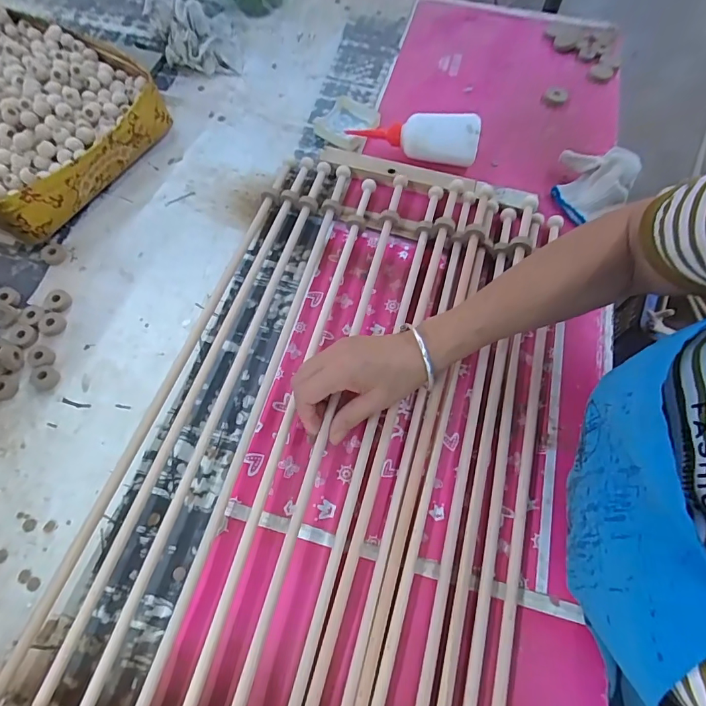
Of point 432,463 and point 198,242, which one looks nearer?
point 432,463

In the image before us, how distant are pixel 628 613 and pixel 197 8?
34.25 inches

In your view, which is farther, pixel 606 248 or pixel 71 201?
pixel 71 201

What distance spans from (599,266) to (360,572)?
1.128 ft

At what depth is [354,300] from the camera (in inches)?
20.28

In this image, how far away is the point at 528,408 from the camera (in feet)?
1.479

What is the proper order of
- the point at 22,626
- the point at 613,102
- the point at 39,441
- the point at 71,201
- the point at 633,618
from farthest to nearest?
the point at 613,102
the point at 71,201
the point at 39,441
the point at 22,626
the point at 633,618

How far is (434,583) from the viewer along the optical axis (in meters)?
0.383

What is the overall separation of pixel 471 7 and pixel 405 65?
0.185 meters

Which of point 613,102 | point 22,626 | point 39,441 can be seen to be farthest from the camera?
point 613,102

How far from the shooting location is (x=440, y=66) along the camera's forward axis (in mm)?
694

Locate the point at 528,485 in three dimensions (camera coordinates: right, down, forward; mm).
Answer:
(170, 129, 422)

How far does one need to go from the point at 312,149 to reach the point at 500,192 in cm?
26.5

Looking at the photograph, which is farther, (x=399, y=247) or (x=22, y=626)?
(x=399, y=247)

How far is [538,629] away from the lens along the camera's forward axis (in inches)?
14.50

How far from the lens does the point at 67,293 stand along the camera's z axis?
0.503 m

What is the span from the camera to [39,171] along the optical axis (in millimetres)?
503

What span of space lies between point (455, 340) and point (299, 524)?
22.2cm

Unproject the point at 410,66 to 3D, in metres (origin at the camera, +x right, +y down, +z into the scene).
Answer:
(0.092, -0.460, 0.698)

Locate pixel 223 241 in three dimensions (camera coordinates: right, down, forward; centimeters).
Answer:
(-16.3, -14.1, 54.9)

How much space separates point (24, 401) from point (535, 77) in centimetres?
82.4

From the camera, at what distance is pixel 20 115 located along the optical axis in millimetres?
522

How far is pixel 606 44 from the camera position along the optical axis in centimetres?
70.3
